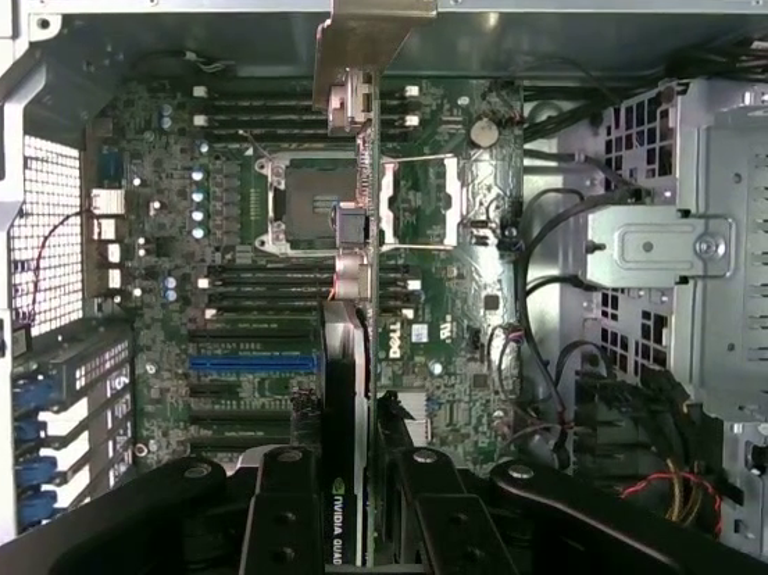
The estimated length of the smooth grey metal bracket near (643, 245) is 0.083 m.
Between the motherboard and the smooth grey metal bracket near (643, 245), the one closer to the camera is the smooth grey metal bracket.
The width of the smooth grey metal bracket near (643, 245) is 0.047 m.
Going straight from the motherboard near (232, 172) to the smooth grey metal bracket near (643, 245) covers 0.269 m.
